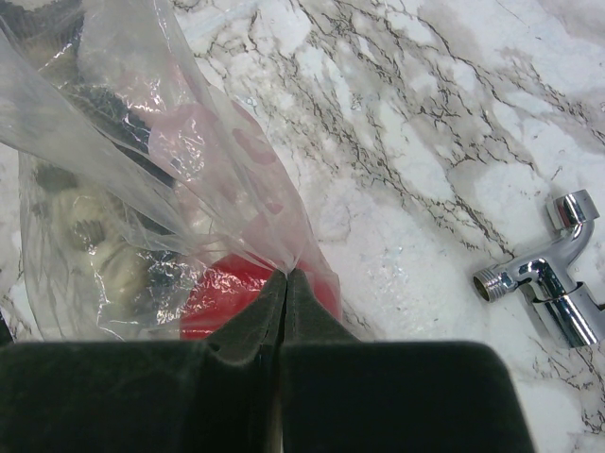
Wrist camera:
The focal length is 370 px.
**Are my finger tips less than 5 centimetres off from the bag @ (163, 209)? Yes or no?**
No

